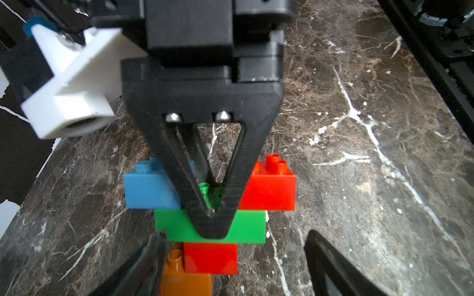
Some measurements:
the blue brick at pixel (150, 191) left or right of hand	Left.
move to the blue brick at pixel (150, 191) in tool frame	Left by 4.6 cm, up by 2.4 cm and forward by 0.9 cm.
